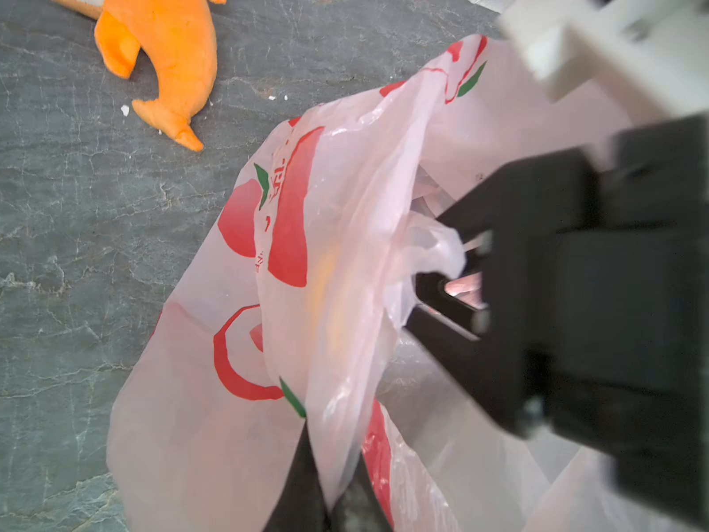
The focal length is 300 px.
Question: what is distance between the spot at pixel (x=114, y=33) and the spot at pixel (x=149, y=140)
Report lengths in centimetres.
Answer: 8.0 centimetres.

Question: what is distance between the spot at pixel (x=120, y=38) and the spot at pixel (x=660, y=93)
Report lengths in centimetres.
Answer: 33.2 centimetres.

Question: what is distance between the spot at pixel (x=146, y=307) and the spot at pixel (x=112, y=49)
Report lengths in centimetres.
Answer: 19.9 centimetres.

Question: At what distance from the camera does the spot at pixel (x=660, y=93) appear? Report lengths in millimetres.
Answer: 79 millimetres.

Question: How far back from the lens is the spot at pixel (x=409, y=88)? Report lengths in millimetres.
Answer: 105 millimetres.

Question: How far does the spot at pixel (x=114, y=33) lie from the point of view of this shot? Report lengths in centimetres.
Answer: 21.8 centimetres.

